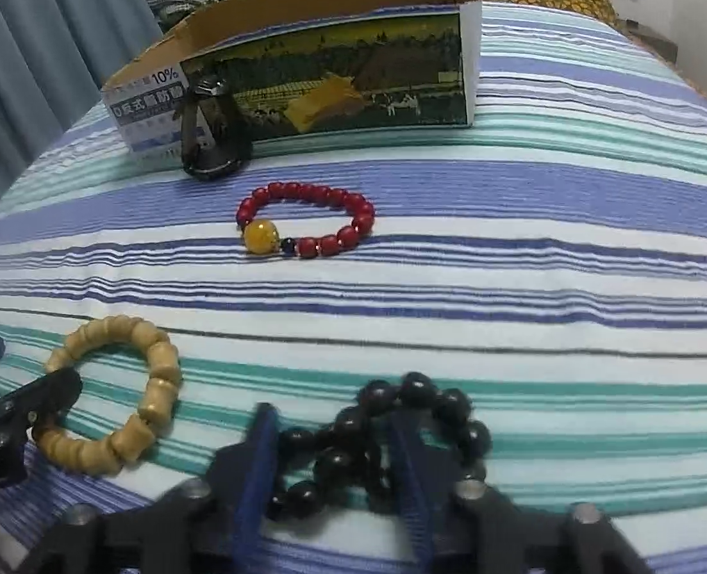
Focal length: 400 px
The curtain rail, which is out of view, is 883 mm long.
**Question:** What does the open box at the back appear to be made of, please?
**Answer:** Printed cardboard

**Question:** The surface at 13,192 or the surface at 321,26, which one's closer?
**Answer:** The surface at 321,26

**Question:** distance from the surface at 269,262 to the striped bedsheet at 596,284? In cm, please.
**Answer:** Approx. 15.2 centimeters

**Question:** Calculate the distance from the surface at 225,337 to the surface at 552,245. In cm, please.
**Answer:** Approx. 15.3 centimeters

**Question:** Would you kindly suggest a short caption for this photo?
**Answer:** Beaded bracelets in front of a robot gripper

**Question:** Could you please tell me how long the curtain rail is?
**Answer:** 883 mm

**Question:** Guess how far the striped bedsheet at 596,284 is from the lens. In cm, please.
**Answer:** Approx. 14.8 centimeters

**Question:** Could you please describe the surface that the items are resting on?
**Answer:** They are resting on a striped cloth in white, blue and green.

